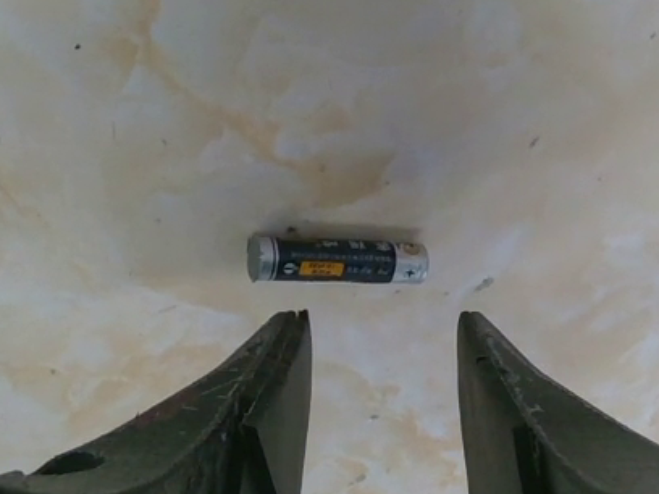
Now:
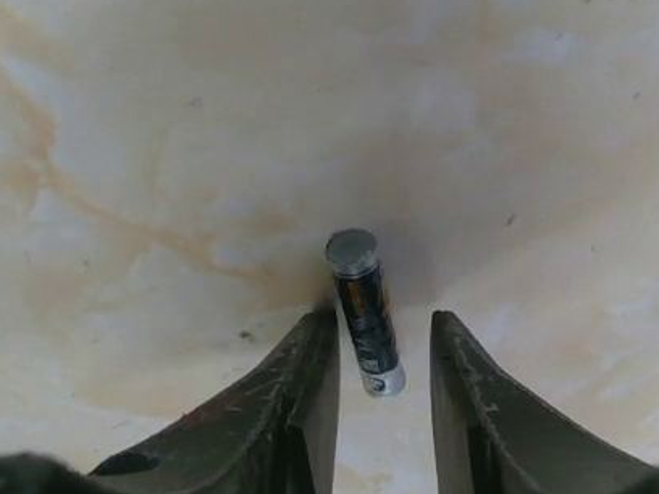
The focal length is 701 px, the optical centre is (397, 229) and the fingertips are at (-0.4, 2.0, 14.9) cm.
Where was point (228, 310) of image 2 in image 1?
[280, 203]
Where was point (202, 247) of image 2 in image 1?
[267, 137]
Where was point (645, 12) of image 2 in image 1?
out of view
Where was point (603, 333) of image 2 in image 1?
[598, 264]
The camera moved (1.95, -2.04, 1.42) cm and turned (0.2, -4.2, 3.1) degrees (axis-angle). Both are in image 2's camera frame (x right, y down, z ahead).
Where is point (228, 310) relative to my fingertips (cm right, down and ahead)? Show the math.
Same point in image 1: (280, 203)
Lens distortion: small
With the camera's turn undone = (280, 203) rotated by (-0.2, 4.2, -3.1) degrees = (331, 211)
Shift in x = 331 − 228 = 103 px
Pixels from centre = 331 − 397 = -66 px
Depth = (focal length × move right − pixels from centre × move ahead) ÷ shift = (701 × 1.95 − (-66) × 1.42) ÷ 103 = (1366.95 − (-93.72)) ÷ 103 = 1460.67 ÷ 103 = 14.2 cm
Right of the camera = (x − centre x) × depth ÷ focal length = (228 − 397) × 14.2 ÷ 701 = -3.4 cm
Down from the camera = (y − centre y) × depth ÷ focal length = (310 − 229) × 14.2 ÷ 701 = 1.6 cm
From the fingertips = (right, down, depth) − fingertips = (-3.4, 1.6, 14.2) − (-0.4, 2.0, 14.9) = (-3.0, -0.4, -0.7) cm
Would closing now pinch that exact spot? maybe
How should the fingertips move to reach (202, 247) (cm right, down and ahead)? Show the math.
Same point in image 1: (267, 137)
Lens distortion: small
With the camera's turn undone = (267, 137) rotated by (-0.2, 4.2, -3.1) degrees = (315, 146)
Shift in x = 315 − 202 = 113 px
Pixels from centre = 315 − 397 = -82 px
Depth = (focal length × move right − pixels from centre × move ahead) ÷ shift = (701 × 1.95 − (-82) × 1.42) ÷ 113 = (1366.95 − (-116.44)) ÷ 113 = 1483.39 ÷ 113 = 13.1 cm
Right of the camera = (x − centre x) × depth ÷ focal length = (202 − 397) × 13.1 ÷ 701 = -3.6 cm
Down from the camera = (y − centre y) × depth ÷ focal length = (247 − 229) × 13.1 ÷ 701 = 0.3 cm
From the fingertips = (right, down, depth) − fingertips = (-3.6, 0.3, 13.1) − (-0.4, 2.0, 14.9) = (-3.2, -1.7, -1.8) cm
Would closing now pinch that exact spot? no
